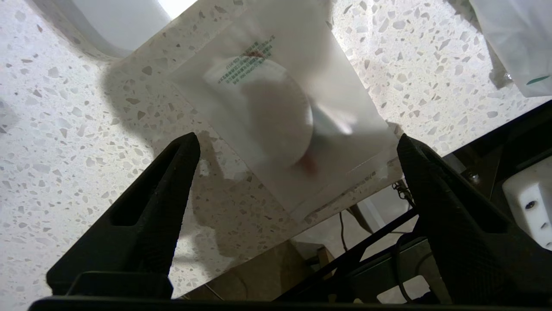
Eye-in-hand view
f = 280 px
Does the point at 240,125 fall at a range of less than 20 cm from the camera?

Yes.

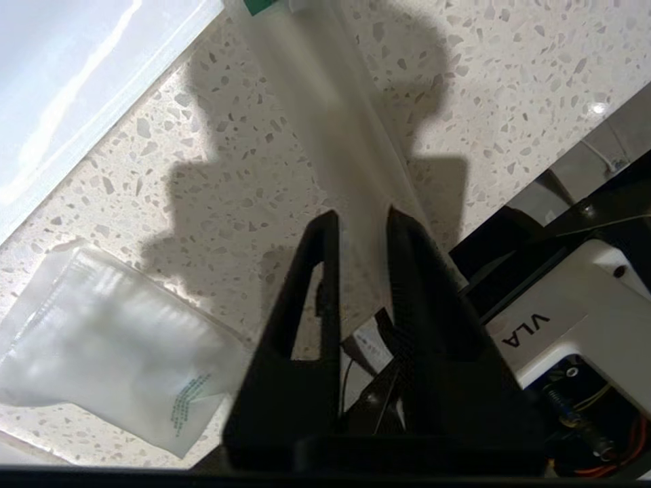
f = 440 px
Does the point at 254,213 fall at a range of less than 27 cm from the camera?

Yes.

